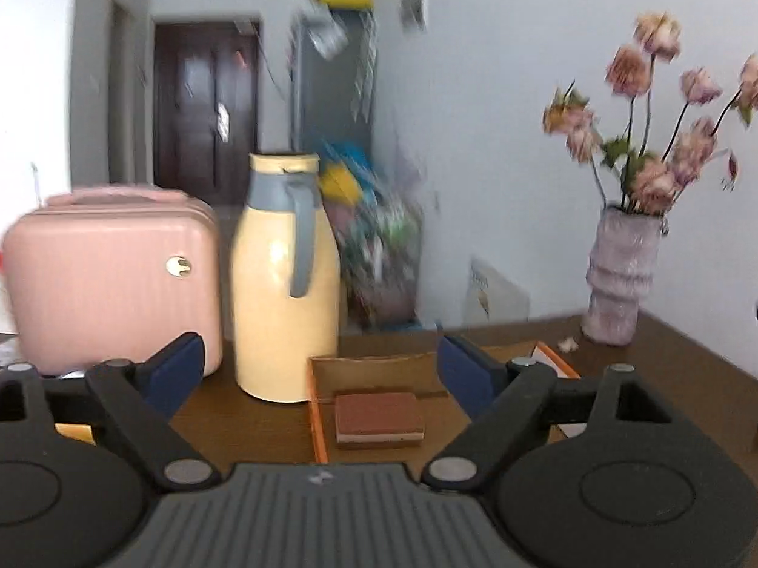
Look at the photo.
<question>Treated as a south-up map, would the sponge seen at [378, 419] lie to the north of the yellow flask seen at [285, 277]?
A. no
B. yes</question>
<answer>B</answer>
<question>Would the pink case seen at [109, 279] mostly fit inside a crop of the image's left half?
A. yes
B. no</question>
<answer>A</answer>
<question>At the same distance, could all of the yellow flask seen at [285, 277] be captured in a frame sized to just contain the sponge seen at [378, 419]?
A. no
B. yes</question>
<answer>A</answer>
